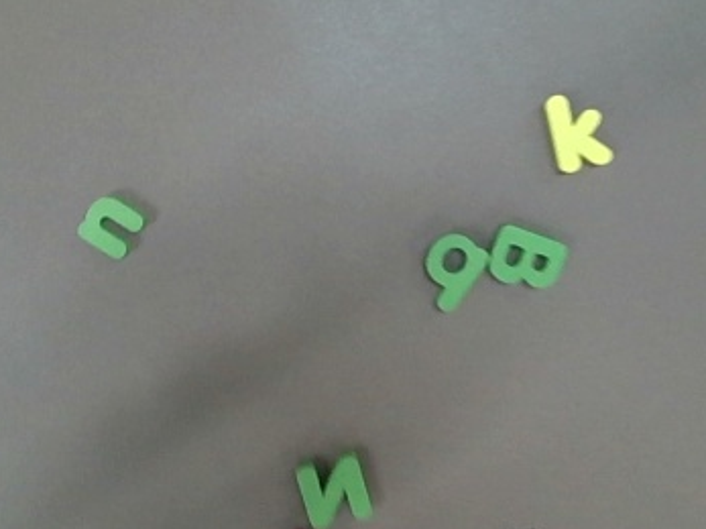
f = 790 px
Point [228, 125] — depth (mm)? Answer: Maybe 345 mm.
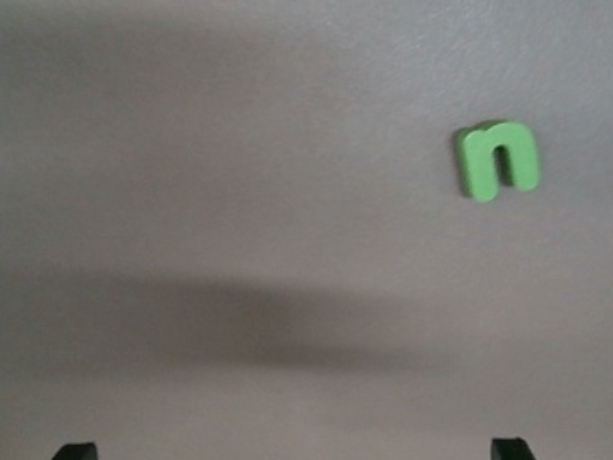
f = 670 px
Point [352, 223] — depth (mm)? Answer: Maybe 223 mm.
